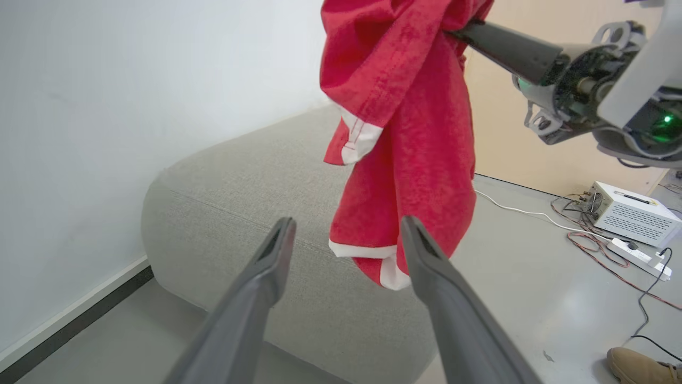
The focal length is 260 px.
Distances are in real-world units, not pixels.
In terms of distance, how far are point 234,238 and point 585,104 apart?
40.8cm

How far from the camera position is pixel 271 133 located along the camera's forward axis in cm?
59.4

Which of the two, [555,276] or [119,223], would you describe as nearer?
[119,223]

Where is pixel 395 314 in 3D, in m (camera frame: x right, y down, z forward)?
(0.071, 0.147, 0.342)

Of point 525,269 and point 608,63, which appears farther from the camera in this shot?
point 525,269

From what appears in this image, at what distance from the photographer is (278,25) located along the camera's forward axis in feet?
2.597

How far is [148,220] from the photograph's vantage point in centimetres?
44.6

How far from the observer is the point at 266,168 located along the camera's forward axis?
1.532 feet

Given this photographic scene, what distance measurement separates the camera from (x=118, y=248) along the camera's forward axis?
54.9cm

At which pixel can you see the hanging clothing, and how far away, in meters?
[405, 134], 0.176 meters

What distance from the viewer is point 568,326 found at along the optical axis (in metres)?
0.709

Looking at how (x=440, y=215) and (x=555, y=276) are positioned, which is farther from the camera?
(x=555, y=276)

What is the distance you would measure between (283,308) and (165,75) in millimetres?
526

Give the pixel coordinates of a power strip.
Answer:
(636, 257)

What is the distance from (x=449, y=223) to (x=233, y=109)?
0.729 meters

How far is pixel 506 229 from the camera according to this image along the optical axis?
1109 mm

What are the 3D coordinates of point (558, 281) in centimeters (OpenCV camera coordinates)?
(74.5, 26.7, 86.2)

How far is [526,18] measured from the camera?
1.138 meters

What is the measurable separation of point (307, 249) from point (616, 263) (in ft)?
4.265

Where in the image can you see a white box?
(633, 213)
